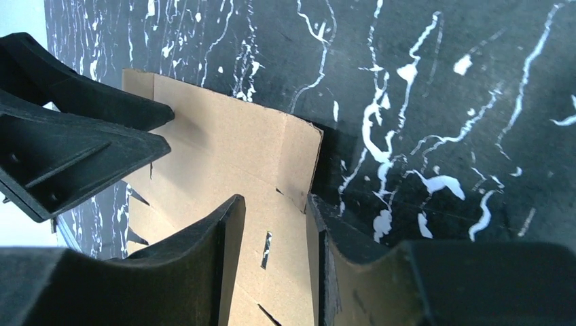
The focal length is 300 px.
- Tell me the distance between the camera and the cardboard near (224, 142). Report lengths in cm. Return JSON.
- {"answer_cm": 21.8}
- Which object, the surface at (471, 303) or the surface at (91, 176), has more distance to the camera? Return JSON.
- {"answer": "surface at (91, 176)"}
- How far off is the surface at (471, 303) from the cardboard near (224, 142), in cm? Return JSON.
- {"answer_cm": 20.2}
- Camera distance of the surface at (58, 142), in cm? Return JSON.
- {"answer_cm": 17.2}
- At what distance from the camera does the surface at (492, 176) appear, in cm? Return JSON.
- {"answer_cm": 11.1}
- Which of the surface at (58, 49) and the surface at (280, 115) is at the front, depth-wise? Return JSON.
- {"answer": "surface at (280, 115)"}
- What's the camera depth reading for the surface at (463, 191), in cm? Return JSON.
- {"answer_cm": 11.8}
